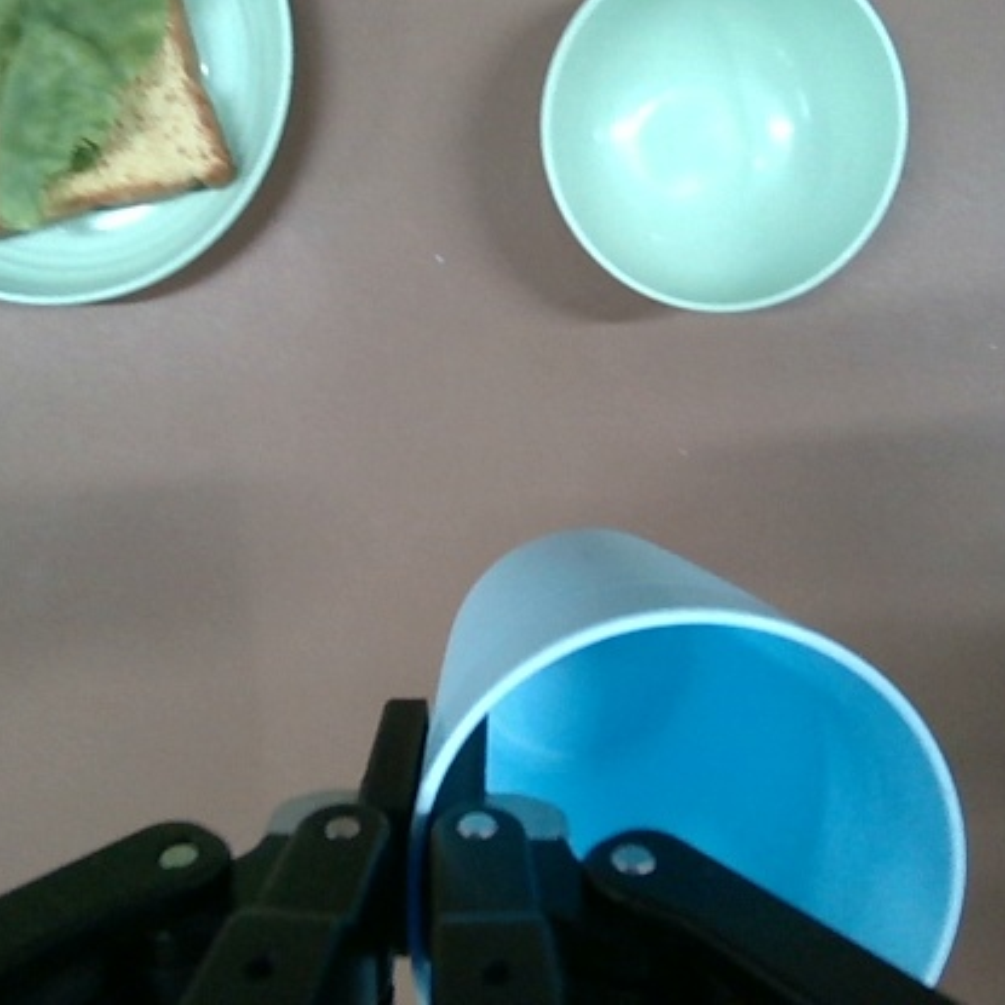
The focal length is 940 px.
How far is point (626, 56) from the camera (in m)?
0.372
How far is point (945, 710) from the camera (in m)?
0.436
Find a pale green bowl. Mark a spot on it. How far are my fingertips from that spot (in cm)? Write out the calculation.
Where the fingertips would meet: at (433, 789), depth ~ 16.4 cm
Pale green bowl: at (722, 131), depth ~ 38.7 cm
Ahead = object depth - fingertip depth = 38.7 - 16.4 = 22.3 cm
Right of the fingertips ~ 10.6 cm
Down from the fingertips ~ -18.7 cm
Straight-line distance = sqrt(ahead**2 + right**2 + down**2) = sqrt(22.3**2 + 10.6**2 + (-18.7)**2) = 31.0 cm
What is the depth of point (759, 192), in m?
0.386
